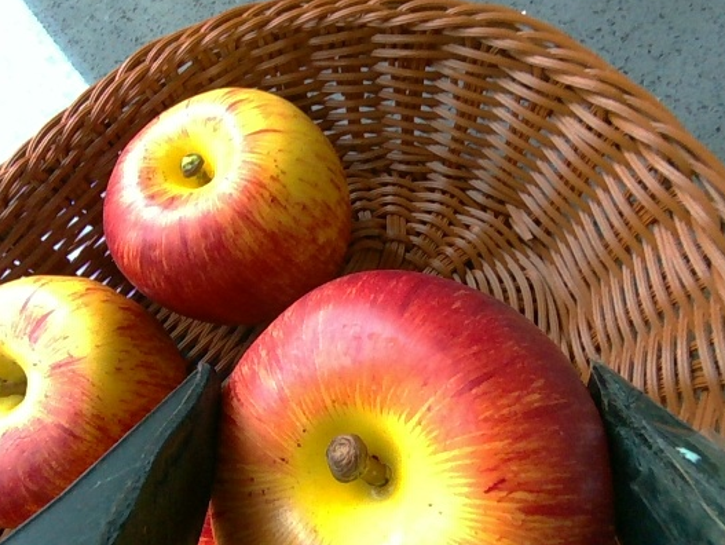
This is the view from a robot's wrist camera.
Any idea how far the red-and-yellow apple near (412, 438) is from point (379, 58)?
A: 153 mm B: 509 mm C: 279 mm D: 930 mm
A
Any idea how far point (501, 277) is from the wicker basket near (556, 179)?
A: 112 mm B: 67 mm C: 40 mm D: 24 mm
C
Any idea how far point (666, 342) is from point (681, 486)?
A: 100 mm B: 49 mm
A
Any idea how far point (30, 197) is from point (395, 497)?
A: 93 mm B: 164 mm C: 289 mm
B
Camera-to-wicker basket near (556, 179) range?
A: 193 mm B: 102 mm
A
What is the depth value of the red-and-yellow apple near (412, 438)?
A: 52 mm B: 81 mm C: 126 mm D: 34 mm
B
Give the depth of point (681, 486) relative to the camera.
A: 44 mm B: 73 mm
B
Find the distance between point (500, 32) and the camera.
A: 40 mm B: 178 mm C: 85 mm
B
